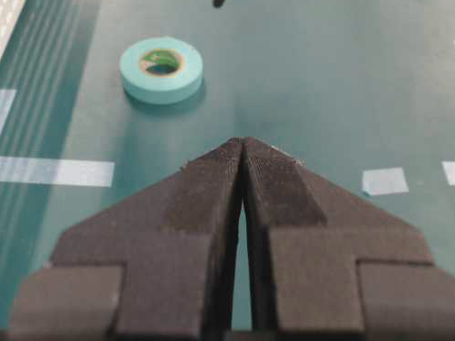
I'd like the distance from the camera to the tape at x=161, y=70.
38.9 cm
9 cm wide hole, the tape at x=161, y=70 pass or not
Yes
